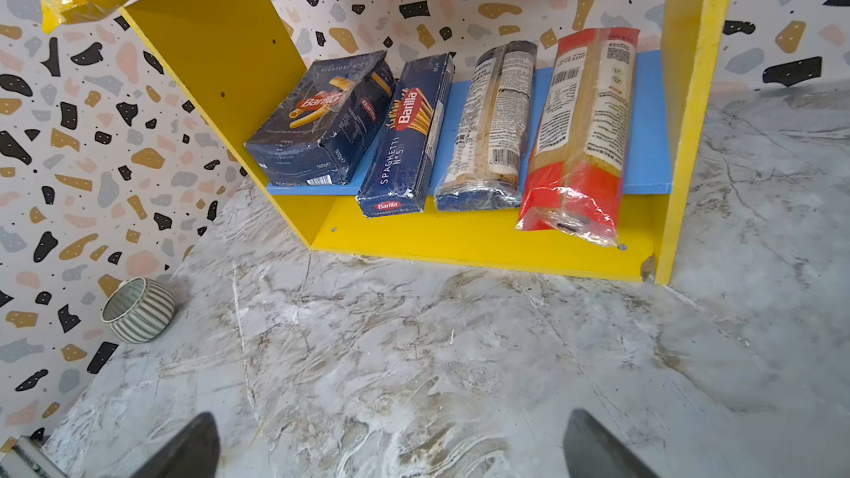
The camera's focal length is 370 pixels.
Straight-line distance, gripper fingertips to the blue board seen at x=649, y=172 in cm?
About 33.1 cm from the blue board.

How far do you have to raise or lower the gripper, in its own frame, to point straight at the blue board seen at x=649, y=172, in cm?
Shift 2.4 cm down.

